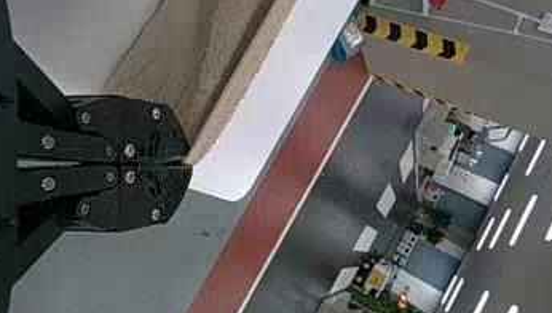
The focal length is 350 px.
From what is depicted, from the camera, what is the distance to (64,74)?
319 mm

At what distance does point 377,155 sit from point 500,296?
4051 mm

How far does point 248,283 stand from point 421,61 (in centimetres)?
231.8

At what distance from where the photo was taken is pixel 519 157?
37.167ft

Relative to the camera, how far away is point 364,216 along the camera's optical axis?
5923mm

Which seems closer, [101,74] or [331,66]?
[101,74]

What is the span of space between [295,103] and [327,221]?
3.792 m

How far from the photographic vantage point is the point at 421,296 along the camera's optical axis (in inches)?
508.10

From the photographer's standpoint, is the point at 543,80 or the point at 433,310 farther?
the point at 433,310

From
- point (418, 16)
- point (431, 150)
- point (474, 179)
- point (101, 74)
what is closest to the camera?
point (101, 74)

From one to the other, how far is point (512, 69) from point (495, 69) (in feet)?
0.313

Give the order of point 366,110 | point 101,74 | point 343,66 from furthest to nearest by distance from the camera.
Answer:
point 366,110 → point 343,66 → point 101,74

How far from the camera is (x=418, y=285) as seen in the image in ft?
42.929

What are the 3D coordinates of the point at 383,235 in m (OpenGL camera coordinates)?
(2.905, -2.128, -9.077)

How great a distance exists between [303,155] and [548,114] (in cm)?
173.4

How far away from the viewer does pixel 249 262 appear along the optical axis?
9.548 feet

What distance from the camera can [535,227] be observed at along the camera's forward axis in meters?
6.139

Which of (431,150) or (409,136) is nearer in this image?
(409,136)

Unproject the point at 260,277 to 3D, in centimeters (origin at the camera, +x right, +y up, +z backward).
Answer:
(-13.5, -112.1, -322.8)

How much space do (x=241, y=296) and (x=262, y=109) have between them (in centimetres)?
286.4

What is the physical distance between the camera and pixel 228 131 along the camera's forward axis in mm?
514

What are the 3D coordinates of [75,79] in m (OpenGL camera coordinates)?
(-0.178, 0.069, -0.326)

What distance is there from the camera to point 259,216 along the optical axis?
2674 millimetres
